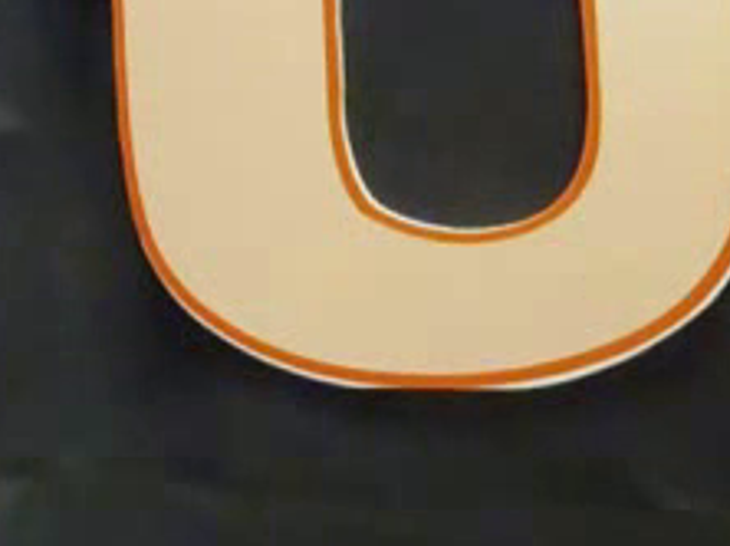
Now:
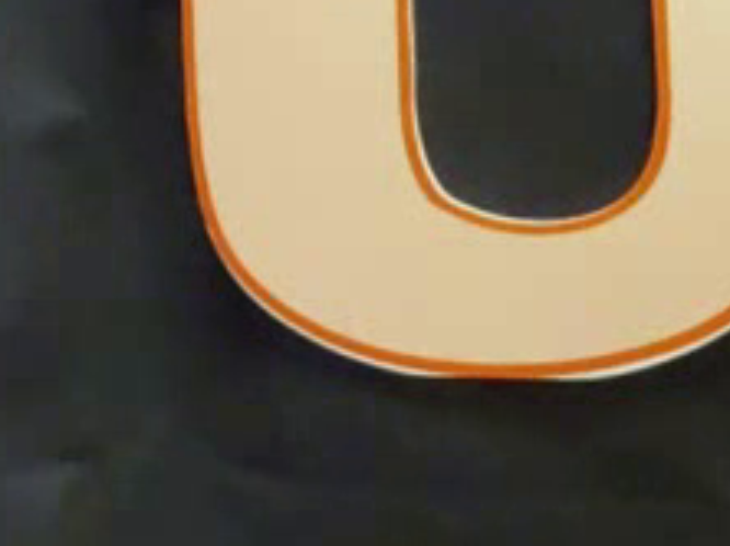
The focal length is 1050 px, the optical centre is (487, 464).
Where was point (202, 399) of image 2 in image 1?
[142, 412]
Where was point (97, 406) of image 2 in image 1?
[40, 420]
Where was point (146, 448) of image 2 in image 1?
[89, 462]
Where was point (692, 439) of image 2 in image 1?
[636, 446]
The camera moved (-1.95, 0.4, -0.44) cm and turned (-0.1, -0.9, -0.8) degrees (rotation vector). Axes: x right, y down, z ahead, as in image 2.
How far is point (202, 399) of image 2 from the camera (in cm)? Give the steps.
Match in image 1: (142, 412)
Lens distortion: too large to triangulate
Depth by eye: about 48.4 cm
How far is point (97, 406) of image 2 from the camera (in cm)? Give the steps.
Match in image 1: (40, 420)
Lens distortion: too large to triangulate
Depth by eye: about 48.7 cm
